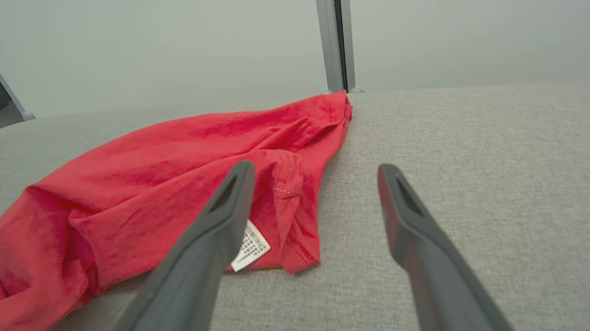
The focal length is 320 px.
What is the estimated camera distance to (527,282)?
16.1 centimetres

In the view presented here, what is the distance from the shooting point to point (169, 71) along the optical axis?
779 millimetres

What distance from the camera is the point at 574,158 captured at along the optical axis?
0.743 ft

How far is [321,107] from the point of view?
32.0 cm

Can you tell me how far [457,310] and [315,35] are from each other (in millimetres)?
651

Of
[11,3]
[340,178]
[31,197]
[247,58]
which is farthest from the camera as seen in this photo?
[11,3]

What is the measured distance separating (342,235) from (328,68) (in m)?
0.537

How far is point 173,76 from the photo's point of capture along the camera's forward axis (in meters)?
0.785

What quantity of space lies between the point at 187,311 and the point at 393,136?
0.261 meters

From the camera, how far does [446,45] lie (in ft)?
1.924

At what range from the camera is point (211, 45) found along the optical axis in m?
0.709

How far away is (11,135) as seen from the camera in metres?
0.508

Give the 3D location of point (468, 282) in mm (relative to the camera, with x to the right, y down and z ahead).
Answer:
(36, 25, 63)

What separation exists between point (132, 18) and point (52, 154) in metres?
0.460

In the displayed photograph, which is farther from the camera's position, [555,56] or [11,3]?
[11,3]

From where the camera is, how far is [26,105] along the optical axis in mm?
988

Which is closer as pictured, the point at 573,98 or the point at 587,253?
the point at 587,253

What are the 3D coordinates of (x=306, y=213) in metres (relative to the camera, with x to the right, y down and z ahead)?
(0.008, 0.032, 0.212)

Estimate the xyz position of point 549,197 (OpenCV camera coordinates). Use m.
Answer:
(0.175, 0.022, 0.201)

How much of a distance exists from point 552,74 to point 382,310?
65.9 cm

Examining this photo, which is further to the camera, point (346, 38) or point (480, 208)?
point (346, 38)

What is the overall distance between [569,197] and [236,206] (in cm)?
23.2

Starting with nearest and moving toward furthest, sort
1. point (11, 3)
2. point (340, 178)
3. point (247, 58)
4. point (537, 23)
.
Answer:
point (340, 178)
point (537, 23)
point (247, 58)
point (11, 3)
